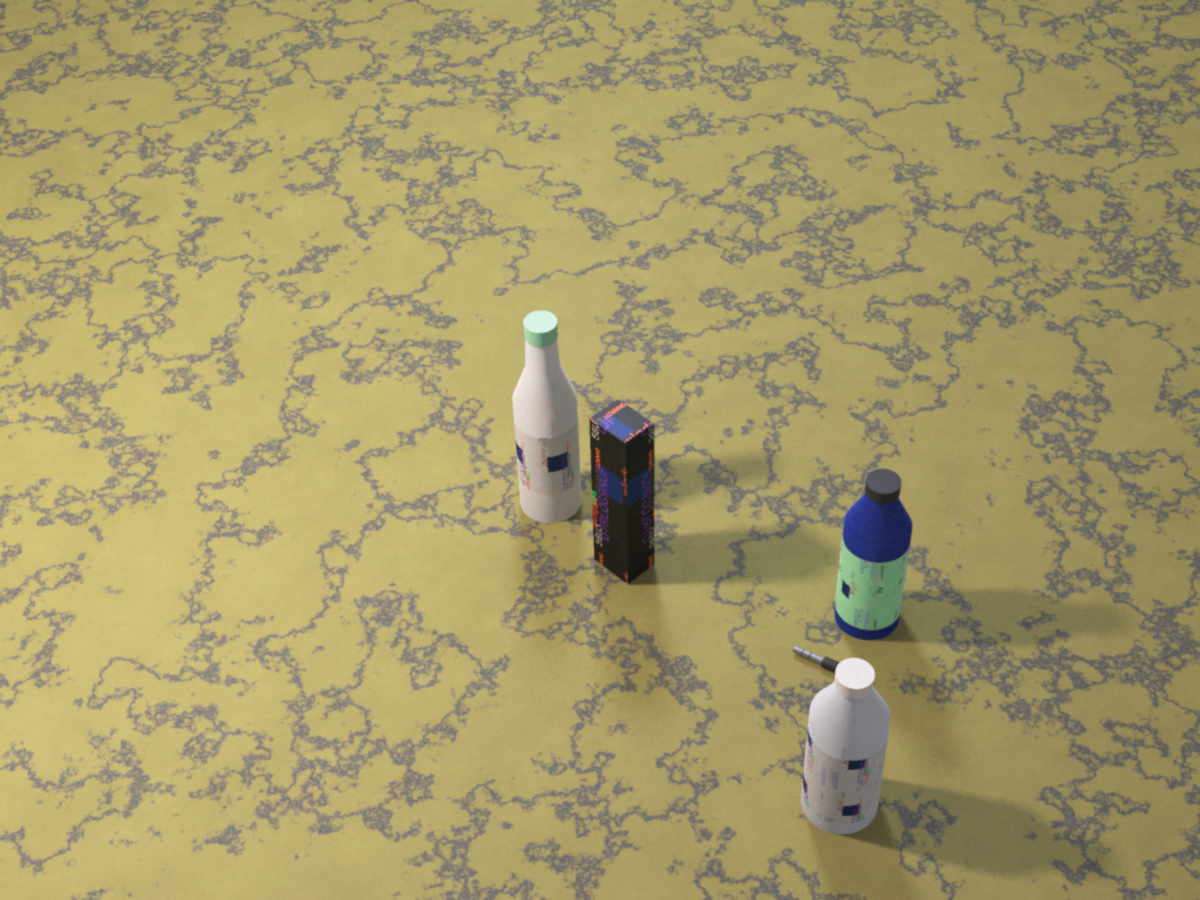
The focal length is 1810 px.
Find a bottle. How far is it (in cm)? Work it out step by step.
Position in the image: (873, 559)
Edges: (841, 549), (907, 559)
Span in the image = sqrt((907 - 841)^2 + (559 - 549)^2) = 67 px
True span: about 5.8 cm
Distance = focal length * true span / span in the image = 1810 * 5.8 / 67 = 156.7 cm
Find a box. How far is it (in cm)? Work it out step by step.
Position in the image: (622, 490)
Edges: (592, 491), (653, 491)
Span in the image = 653 - 592 = 61 px
True span: about 5.6 cm
Distance = focal length * true span / span in the image = 1810 * 5.6 / 61 = 166.2 cm
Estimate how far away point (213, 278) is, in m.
2.036
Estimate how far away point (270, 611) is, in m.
1.685
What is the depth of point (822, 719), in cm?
142.3
